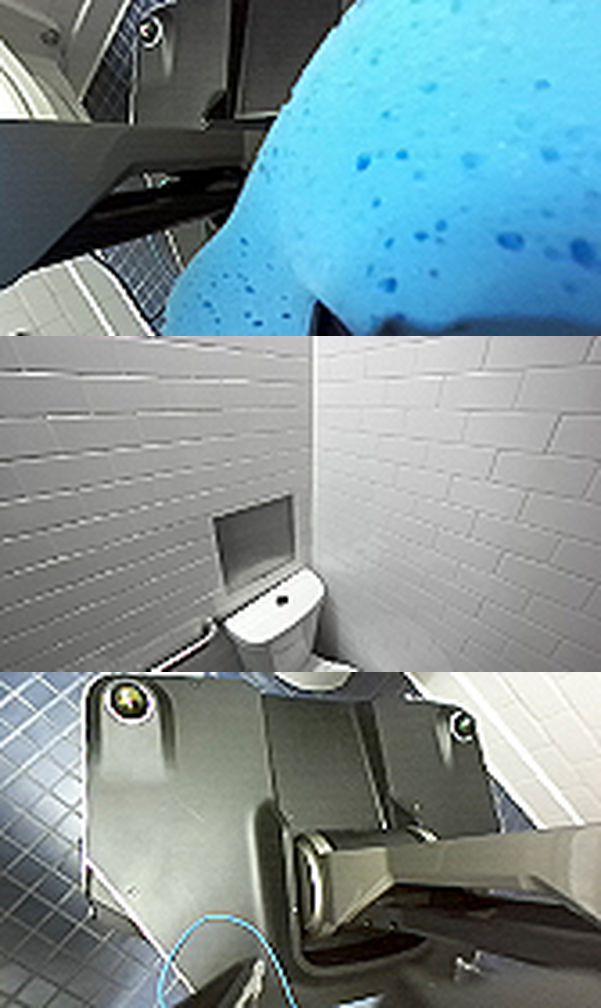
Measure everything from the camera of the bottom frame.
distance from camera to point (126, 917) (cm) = 36.7
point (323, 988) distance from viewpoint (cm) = 40.2
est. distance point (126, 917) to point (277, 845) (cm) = 19.2
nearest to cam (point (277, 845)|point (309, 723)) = point (277, 845)
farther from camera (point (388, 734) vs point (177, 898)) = point (388, 734)
